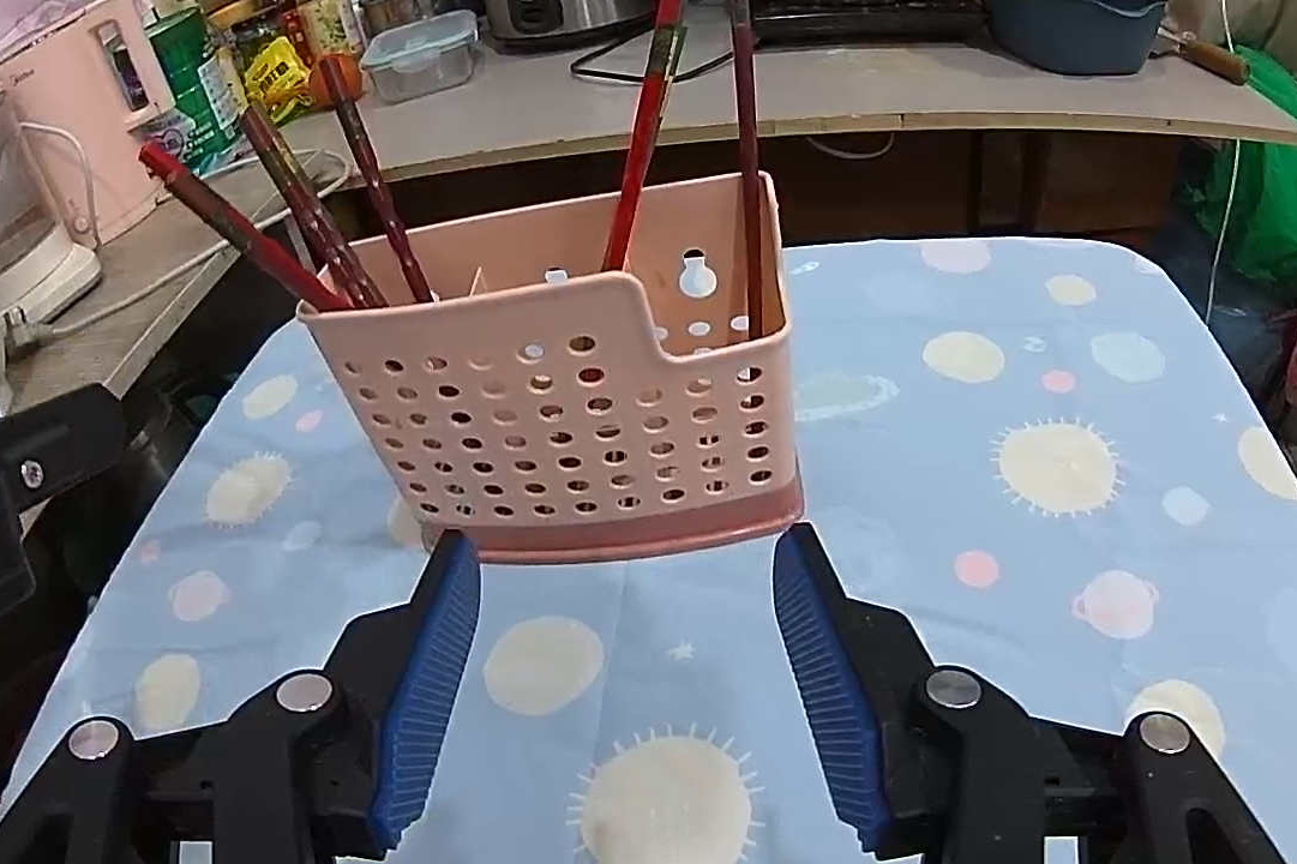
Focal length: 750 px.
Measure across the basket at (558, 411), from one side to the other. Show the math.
Real span: about 15.9 cm
Edge pixels: (529, 208), (587, 559)
Apparent span = sqrt((587 - 529)^2 + (559 - 208)^2) = 356 px
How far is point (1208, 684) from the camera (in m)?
0.210
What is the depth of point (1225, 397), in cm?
32.1
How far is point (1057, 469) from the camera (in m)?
0.315
